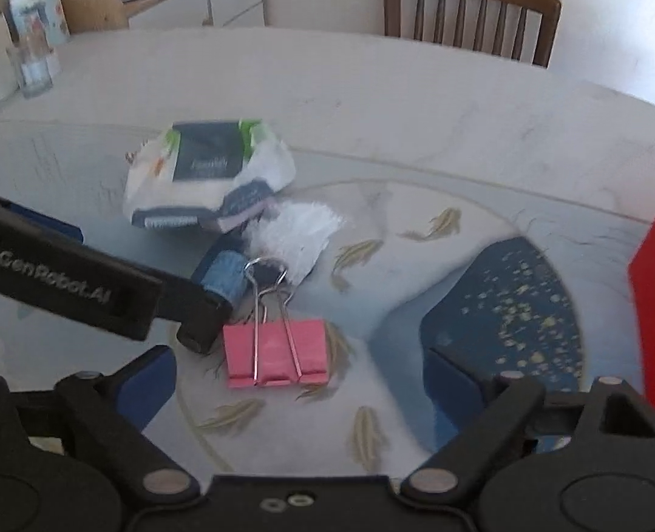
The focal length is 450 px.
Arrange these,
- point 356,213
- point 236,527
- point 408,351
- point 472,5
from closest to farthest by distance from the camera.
point 236,527 < point 408,351 < point 356,213 < point 472,5

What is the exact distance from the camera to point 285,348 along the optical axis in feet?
0.742

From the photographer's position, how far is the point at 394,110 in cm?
42.5

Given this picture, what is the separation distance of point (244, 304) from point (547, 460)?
8.84 inches

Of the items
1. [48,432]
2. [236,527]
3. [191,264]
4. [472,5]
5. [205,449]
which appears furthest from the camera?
[472,5]

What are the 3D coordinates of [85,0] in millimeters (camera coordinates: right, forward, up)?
(-445, 644, 493)

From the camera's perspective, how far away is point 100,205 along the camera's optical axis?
333mm

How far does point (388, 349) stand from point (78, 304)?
0.556ft

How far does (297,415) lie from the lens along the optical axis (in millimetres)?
218

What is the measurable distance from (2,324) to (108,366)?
100mm

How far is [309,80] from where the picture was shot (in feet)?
1.548

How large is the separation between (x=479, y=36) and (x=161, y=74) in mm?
868

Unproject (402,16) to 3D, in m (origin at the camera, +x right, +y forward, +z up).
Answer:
(0.209, 1.062, 0.660)

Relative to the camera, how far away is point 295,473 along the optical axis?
19.8 centimetres

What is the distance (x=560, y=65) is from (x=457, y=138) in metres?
0.945

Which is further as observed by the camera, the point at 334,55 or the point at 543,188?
the point at 334,55

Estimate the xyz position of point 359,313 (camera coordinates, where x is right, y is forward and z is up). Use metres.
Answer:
(0.019, 0.263, -0.028)

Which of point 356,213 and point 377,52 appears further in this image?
point 377,52

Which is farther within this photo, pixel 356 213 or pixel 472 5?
pixel 472 5

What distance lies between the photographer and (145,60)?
54.9cm

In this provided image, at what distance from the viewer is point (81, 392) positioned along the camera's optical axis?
76mm

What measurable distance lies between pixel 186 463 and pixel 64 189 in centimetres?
27.9

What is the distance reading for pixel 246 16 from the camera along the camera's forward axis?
1.084 m
